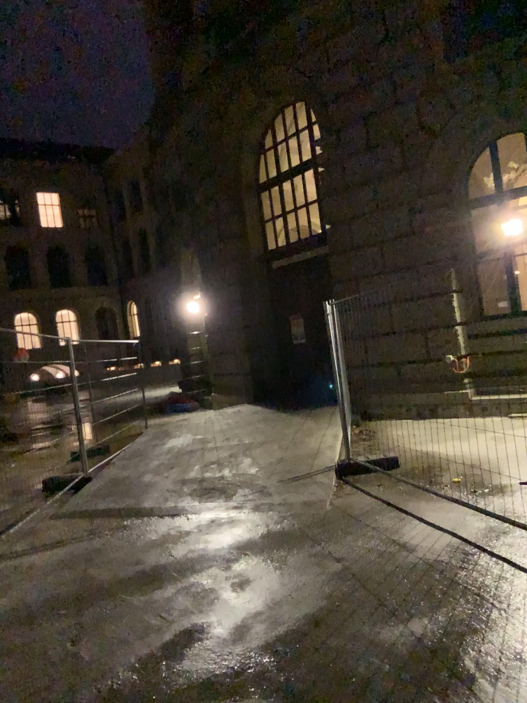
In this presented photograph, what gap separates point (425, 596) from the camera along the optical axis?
3.21 metres

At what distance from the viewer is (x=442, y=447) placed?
15.3 feet

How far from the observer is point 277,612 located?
3.19 metres

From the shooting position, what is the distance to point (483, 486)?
4.28 m

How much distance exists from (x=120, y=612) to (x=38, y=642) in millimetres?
468

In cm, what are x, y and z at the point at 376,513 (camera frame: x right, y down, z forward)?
(92, 138, 475)

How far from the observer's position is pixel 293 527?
4672 mm

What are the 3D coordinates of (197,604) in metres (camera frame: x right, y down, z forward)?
(-0.38, 1.52, 3.42)

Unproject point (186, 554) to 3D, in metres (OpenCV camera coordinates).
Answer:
(-0.56, 1.55, 4.31)

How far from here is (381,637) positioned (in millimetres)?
2832

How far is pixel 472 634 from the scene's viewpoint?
9.14 ft

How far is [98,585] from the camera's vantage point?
392cm

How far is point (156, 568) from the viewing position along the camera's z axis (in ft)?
13.4

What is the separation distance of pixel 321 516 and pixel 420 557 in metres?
1.24
